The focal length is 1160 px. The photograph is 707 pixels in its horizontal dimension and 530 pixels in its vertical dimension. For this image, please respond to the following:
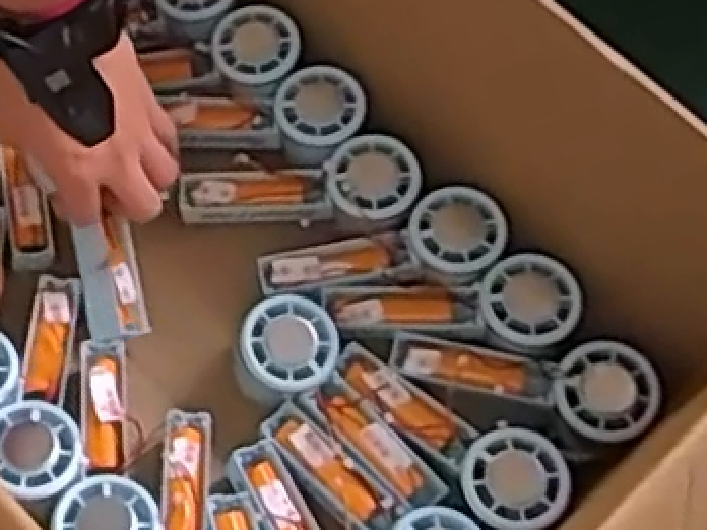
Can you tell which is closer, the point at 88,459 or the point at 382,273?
the point at 88,459

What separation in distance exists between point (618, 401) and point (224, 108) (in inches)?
12.04

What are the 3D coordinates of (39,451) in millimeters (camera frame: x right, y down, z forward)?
(-172, 103, 619)

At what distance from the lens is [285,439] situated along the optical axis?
2.249 feet

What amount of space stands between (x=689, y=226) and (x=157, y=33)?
366 millimetres

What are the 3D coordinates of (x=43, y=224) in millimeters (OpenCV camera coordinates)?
(-196, -26, 716)

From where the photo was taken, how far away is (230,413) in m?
0.714

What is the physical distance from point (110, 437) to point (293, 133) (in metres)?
0.231

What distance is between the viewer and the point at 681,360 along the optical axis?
67.0 cm

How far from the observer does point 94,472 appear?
0.634 metres

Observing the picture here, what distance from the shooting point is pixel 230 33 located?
761 millimetres

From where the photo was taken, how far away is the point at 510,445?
67.8 centimetres

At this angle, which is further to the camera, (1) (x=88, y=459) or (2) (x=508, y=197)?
(2) (x=508, y=197)

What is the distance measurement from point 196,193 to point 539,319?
0.748 feet

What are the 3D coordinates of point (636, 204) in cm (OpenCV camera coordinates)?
(15.0, -3.3, 64.8)

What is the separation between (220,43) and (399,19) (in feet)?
0.413

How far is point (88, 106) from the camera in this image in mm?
569

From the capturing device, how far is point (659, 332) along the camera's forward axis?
675mm

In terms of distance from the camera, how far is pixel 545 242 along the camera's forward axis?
2.344ft

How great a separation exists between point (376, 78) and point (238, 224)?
128 mm
